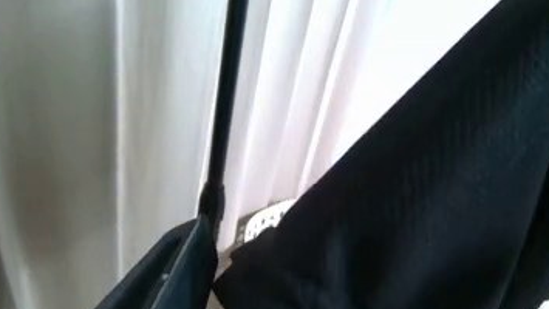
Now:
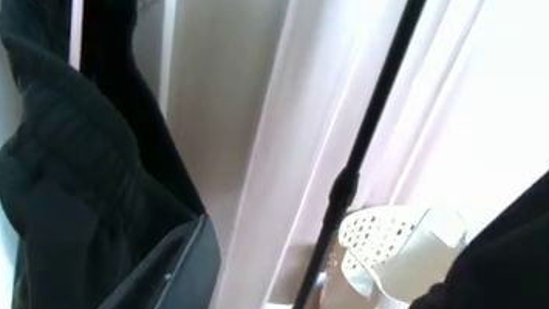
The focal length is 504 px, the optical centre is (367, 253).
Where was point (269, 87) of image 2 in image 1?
[122, 106]
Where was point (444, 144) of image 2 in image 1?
[347, 131]
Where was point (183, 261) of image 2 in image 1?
on the gripper
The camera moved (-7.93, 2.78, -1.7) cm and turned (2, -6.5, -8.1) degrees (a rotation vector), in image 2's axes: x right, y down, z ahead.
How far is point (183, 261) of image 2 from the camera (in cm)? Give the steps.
Match in image 1: it moves with the camera, so can't triangulate
Estimated depth ≈ 12.9 cm
